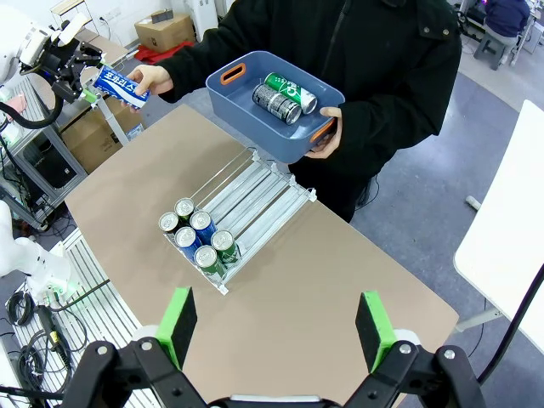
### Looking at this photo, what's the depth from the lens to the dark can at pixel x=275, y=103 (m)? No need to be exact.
0.65 m

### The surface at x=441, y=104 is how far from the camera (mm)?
611 mm

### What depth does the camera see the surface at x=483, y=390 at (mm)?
1221 mm

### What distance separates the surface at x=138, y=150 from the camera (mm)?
1018 mm

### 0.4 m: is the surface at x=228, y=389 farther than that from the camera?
yes

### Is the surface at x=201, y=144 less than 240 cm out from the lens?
yes

